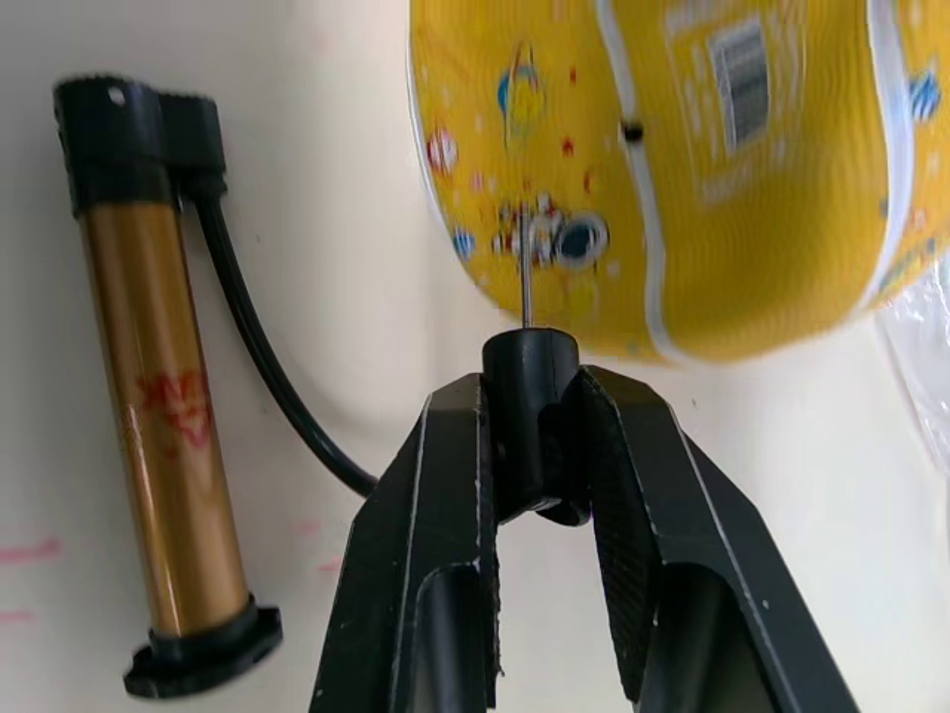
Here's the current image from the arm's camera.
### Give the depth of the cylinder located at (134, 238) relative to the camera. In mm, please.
159 millimetres

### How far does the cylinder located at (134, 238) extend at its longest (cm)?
12.1 centimetres

